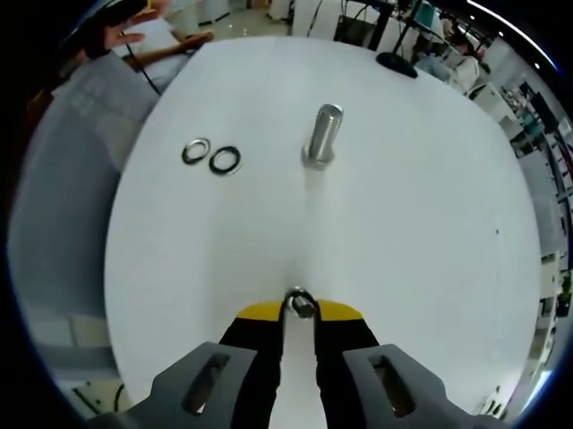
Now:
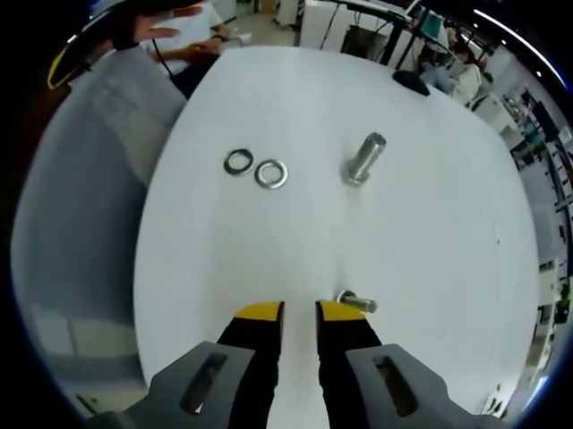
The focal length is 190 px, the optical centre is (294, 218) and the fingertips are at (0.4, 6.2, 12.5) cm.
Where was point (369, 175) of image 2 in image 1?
[334, 155]
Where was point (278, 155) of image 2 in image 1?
[239, 143]
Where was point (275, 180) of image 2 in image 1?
[229, 167]
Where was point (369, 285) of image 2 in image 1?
[345, 279]
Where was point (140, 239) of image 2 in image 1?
[110, 235]
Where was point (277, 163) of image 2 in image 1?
[234, 149]
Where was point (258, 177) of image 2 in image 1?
[212, 164]
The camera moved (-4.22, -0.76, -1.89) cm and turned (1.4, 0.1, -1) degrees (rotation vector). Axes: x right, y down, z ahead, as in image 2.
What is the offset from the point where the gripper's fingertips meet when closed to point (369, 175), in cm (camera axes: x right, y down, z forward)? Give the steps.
Same point in image 1: (334, 155)
Lens distortion: too large to triangulate
Depth ≈ 19.3 cm
Right of the camera ≈ 8.2 cm
Down from the camera ≈ -4.7 cm
From the fingertips = (right, down, depth) − fingertips = (8.2, -4.7, 19.3) − (0.4, 6.2, 12.5) = (7.8, -10.9, 6.8) cm
Between the fingers? no
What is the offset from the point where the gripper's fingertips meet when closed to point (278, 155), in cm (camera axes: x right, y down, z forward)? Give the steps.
Same point in image 1: (239, 143)
Lens distortion: too large to triangulate
Depth ≈ 20.5 cm
Right of the camera ≈ -1.7 cm
Down from the camera ≈ -7.0 cm
From the fingertips = (right, down, depth) − fingertips = (-1.7, -7.0, 20.5) − (0.4, 6.2, 12.5) = (-2.1, -13.2, 8.0) cm
Between the fingers? no
